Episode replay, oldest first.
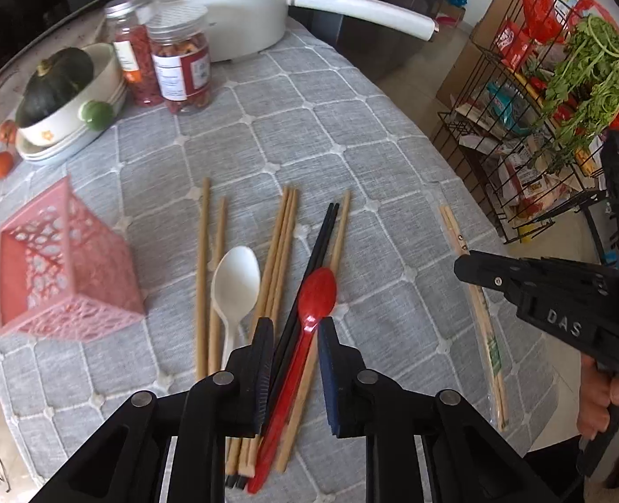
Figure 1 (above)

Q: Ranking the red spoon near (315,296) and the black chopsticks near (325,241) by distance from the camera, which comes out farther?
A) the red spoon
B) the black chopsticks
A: B
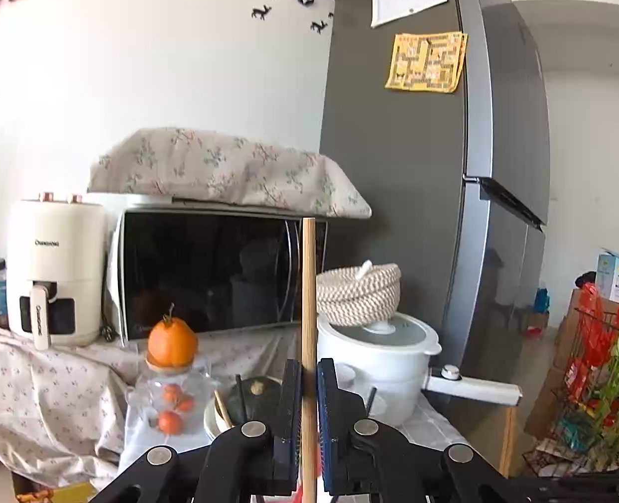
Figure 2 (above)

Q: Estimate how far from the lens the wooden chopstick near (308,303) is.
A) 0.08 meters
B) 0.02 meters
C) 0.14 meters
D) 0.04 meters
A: C
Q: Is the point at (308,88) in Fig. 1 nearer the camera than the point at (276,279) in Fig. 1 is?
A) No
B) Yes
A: A
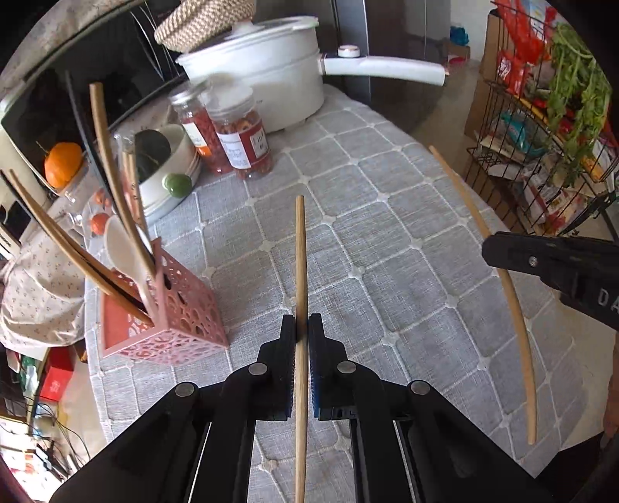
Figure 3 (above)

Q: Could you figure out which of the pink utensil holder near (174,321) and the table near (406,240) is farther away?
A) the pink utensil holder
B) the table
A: B
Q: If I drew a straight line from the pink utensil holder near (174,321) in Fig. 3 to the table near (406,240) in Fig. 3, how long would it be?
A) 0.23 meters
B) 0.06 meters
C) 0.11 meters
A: A
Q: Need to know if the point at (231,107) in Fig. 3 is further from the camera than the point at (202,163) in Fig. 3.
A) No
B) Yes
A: A
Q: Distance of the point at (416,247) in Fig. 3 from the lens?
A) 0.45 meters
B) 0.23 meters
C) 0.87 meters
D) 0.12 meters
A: B
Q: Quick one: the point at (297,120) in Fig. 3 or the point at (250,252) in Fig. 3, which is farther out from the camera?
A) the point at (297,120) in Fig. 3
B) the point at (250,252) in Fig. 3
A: A
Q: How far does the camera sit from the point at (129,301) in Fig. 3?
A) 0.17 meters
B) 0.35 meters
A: A
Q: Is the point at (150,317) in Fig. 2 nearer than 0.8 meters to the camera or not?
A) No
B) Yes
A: B
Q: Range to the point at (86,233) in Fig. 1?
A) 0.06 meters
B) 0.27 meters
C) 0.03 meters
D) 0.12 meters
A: D
